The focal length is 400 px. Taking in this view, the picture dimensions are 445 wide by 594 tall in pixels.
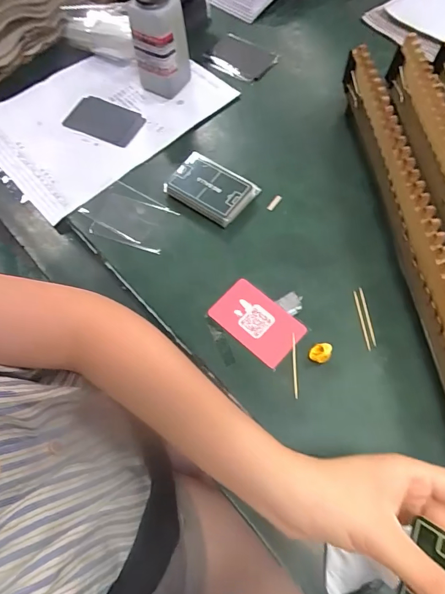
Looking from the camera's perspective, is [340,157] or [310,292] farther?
[340,157]

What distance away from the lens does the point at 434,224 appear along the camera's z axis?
34.6 centimetres

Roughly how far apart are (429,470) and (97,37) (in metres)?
0.62

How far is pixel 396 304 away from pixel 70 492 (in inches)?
13.38

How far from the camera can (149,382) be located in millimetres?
301

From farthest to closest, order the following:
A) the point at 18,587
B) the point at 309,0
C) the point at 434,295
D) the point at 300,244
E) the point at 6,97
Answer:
the point at 309,0
the point at 6,97
the point at 300,244
the point at 434,295
the point at 18,587

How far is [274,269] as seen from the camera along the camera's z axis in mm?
422

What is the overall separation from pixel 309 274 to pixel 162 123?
0.897 feet

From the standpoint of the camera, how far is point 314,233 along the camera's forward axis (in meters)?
0.44

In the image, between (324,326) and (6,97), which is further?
(6,97)

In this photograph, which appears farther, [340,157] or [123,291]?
[340,157]

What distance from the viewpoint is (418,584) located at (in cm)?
20.7

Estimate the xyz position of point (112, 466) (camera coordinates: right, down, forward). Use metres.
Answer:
(-0.097, 0.150, 0.354)

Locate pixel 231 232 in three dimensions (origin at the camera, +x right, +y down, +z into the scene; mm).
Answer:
(9, -71, 445)

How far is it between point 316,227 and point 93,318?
0.26m

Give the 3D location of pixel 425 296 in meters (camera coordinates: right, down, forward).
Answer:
(0.182, 0.000, 0.358)

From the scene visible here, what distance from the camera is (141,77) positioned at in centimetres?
52.6

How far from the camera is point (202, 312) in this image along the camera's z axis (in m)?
0.40

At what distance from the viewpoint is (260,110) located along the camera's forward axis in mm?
527

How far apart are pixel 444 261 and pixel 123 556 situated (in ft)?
1.22

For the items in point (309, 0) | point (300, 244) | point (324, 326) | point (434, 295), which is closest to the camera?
point (434, 295)

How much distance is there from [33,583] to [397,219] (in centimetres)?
41.1

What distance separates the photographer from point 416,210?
36.5 centimetres
